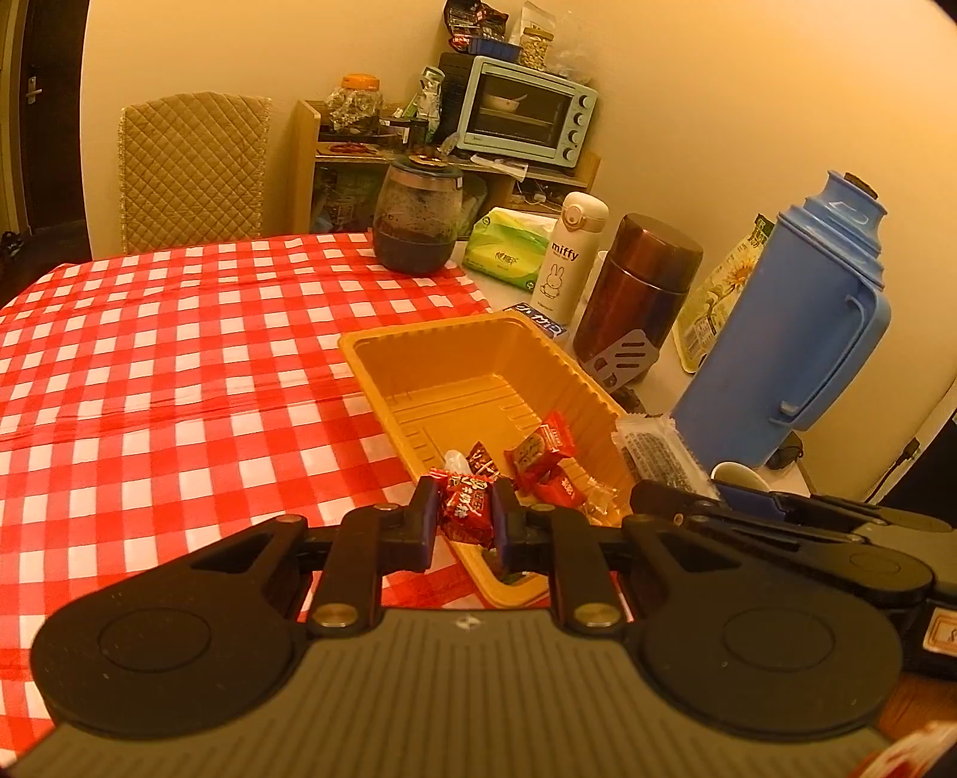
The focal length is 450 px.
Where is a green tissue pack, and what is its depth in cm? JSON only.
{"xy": [506, 247], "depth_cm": 66.6}
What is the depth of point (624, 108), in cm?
112.2
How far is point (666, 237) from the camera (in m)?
0.452
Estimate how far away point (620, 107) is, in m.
1.130
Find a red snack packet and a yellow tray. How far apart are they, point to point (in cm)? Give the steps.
Red snack packet: at (549, 444), depth ≈ 35.9 cm
Yellow tray: at (447, 385), depth ≈ 46.0 cm
Gap in the image plane ≈ 10.0 cm
Depth gap = 46.0 − 35.9 = 10.1 cm
Straight-line distance = √(gap in the image plane² + depth gap²) = √(10.0² + 10.1²) = 14.2 cm
